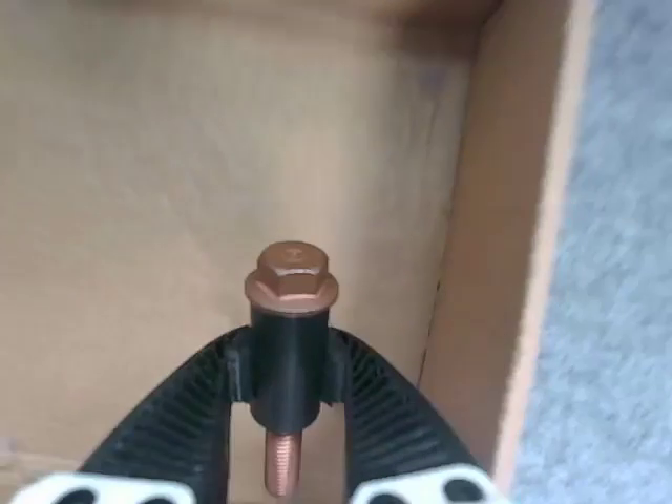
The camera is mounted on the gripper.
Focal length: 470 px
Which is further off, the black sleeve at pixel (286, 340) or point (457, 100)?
Point (457, 100).

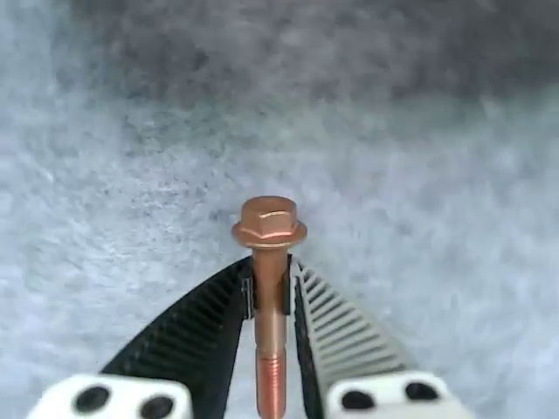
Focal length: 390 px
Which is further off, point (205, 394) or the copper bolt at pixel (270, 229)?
The copper bolt at pixel (270, 229).

